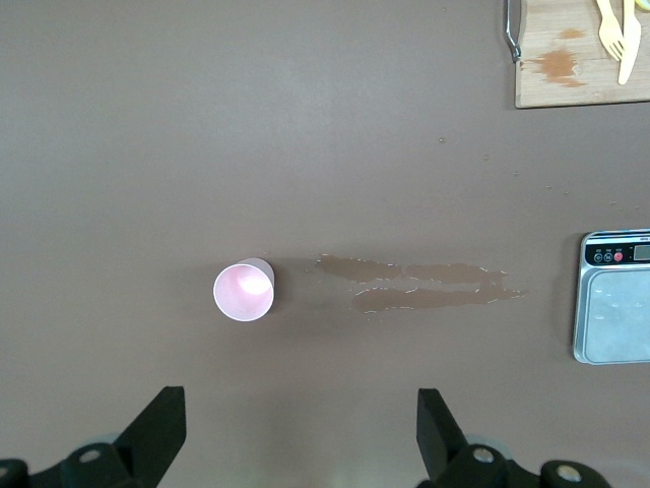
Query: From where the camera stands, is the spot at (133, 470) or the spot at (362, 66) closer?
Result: The spot at (133, 470).
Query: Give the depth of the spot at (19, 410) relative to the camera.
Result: 618 millimetres.
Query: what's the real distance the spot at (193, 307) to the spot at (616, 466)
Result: 742 millimetres.
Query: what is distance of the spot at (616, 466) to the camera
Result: 655 millimetres.
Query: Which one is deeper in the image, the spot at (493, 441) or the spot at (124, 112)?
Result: The spot at (493, 441).
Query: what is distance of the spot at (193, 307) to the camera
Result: 590 millimetres.
